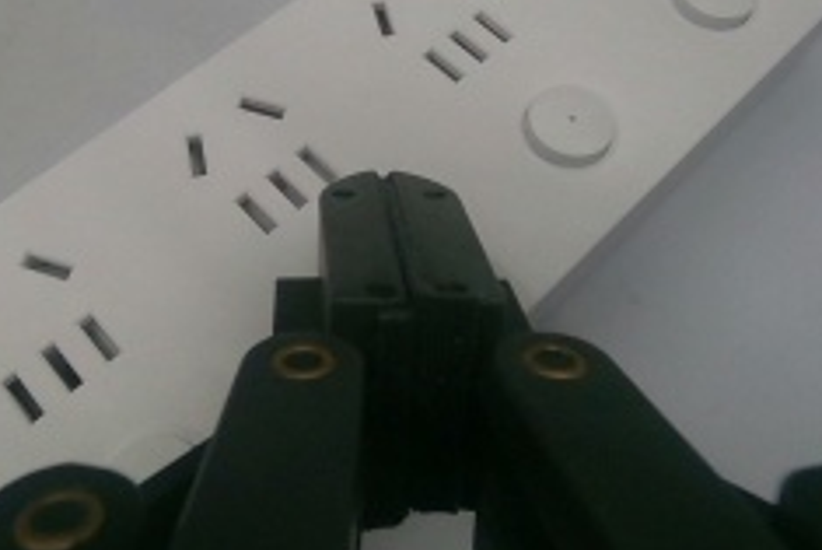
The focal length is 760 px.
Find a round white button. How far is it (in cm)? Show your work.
Location: (564, 120)
Opposite edges: (526, 126), (613, 126)
Span in pixels = 613 − 526 = 87 px
Actual span ≈ 1.4 cm
Distance = focal length × actual span ÷ span in pixels = 760 × 1.4 ÷ 87 = 12.2 cm
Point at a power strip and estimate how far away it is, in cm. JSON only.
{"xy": [533, 43], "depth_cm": 13.3}
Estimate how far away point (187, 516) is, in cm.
5.3
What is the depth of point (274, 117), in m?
0.126
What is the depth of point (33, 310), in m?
0.110
